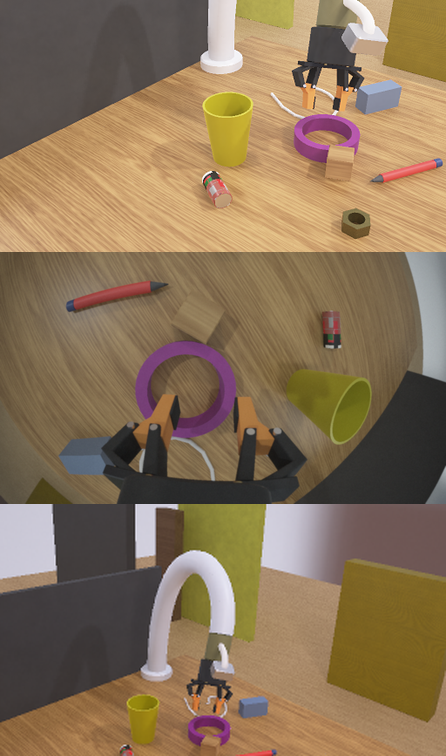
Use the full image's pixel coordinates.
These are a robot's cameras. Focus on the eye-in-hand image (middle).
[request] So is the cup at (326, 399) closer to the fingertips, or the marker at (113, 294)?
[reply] The cup.
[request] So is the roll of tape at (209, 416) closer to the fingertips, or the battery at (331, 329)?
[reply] The roll of tape.
